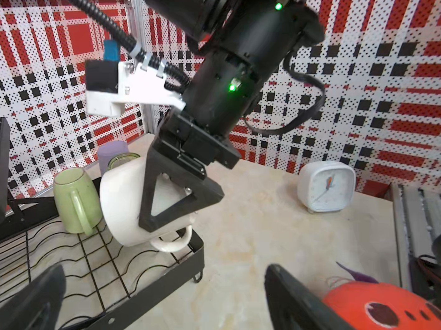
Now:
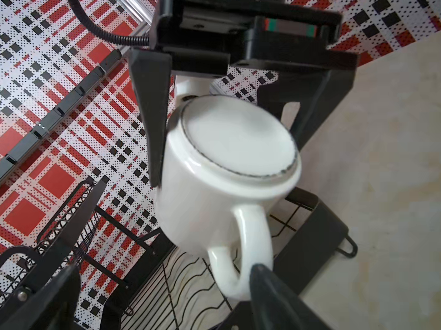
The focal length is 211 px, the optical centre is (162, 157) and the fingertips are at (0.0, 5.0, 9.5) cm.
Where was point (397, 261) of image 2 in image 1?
[217, 292]
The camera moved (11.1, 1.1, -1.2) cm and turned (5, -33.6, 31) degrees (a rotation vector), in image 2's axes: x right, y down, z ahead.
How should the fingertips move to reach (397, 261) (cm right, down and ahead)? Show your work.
Same point in image 1: (217, 292)
Lens distortion: small, but non-square pixels can throw off triangulation
Depth ≈ 19.9 cm
Right of the camera ≈ 22.2 cm
Down from the camera ≈ 9.3 cm
Offset = (right, down, depth) − fingertips = (22.2, 9.3, 19.9) − (0.0, 5.0, 9.5) = (22.2, 4.3, 10.4) cm
Between the fingers? no
